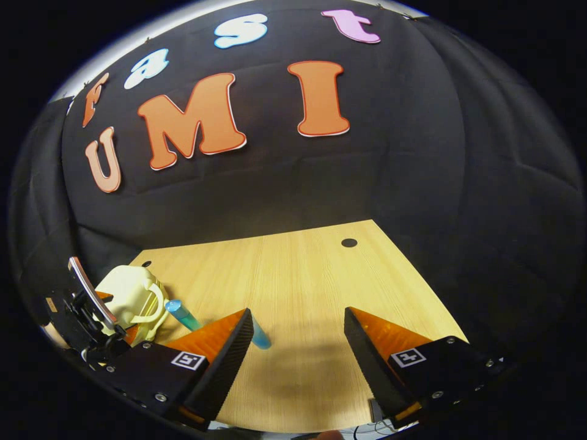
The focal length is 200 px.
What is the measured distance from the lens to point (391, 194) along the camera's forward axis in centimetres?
64.0

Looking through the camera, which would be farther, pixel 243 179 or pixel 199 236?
pixel 199 236

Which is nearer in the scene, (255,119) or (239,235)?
(255,119)

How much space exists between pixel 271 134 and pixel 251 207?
0.283 meters

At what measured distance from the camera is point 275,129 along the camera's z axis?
51.1 centimetres

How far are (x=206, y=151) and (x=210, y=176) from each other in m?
0.094

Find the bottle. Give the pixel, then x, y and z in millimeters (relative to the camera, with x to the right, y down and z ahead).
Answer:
(181, 313), at (-212, 197, 285)

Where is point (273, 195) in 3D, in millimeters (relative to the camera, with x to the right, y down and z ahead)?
(-65, -92, 634)

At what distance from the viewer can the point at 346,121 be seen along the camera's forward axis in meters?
0.503

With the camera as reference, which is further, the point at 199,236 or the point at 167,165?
the point at 199,236

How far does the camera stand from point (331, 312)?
373 mm

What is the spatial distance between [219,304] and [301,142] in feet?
1.830

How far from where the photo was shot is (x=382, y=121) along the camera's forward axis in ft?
1.640

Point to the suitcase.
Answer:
(130,299)

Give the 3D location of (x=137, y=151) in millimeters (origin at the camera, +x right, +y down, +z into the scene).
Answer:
(-542, -279, 480)

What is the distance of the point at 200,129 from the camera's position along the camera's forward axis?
482 mm

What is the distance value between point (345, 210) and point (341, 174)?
15.4 centimetres

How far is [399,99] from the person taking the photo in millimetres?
449

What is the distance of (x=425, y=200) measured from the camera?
2.006ft
